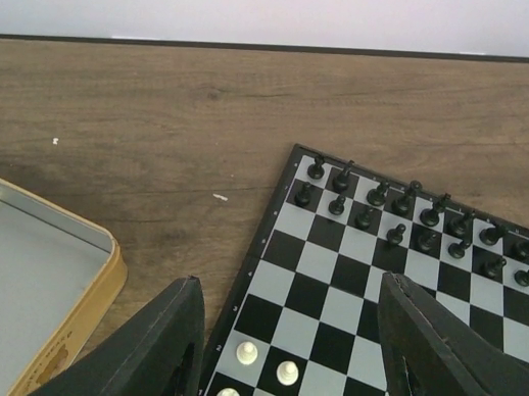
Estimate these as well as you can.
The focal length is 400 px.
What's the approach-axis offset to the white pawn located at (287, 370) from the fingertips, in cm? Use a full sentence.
Along where the gripper points, the separation between its tips and the white pawn located at (287, 370) is 13.0 centimeters.
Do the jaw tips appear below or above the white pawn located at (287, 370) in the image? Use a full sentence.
The jaw tips appear above the white pawn located at (287, 370) in the image.
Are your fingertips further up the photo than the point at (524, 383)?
Yes.
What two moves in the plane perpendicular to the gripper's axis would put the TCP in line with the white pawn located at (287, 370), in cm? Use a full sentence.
The alignment correction needed for the white pawn located at (287, 370) in gripper coordinates is 0.3 centimeters to the left and 20.1 centimeters down.
